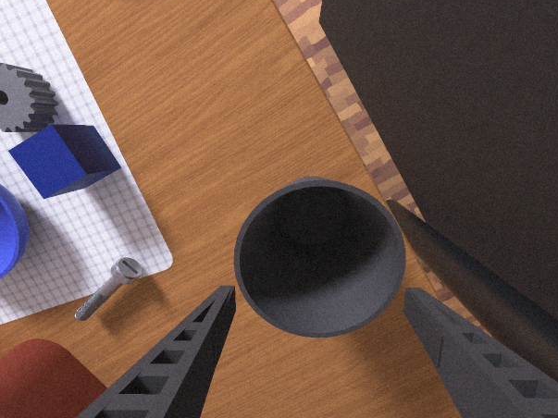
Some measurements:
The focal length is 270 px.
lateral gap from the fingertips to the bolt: 15.1 centimeters to the left.
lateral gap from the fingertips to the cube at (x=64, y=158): 16.6 centimeters to the left.
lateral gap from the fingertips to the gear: 20.2 centimeters to the left.
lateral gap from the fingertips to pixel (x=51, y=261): 22.8 centimeters to the left.
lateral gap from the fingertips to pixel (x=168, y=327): 13.0 centimeters to the left.
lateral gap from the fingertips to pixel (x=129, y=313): 16.5 centimeters to the left.
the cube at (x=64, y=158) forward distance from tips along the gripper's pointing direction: 8.9 centimeters.
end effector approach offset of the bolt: 10.6 centimeters.
